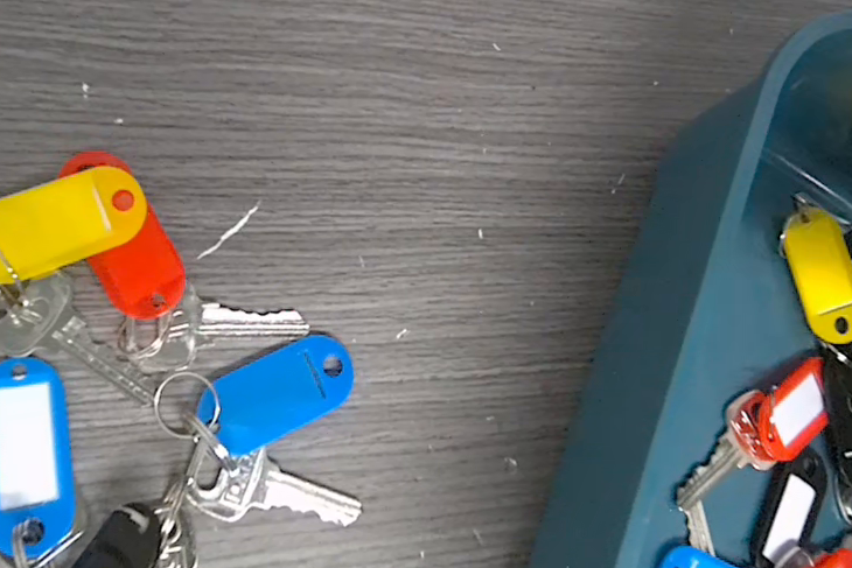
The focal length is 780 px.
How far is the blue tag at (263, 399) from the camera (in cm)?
23.2
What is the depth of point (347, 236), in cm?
24.8
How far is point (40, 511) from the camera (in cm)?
20.6
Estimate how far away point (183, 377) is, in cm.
22.6
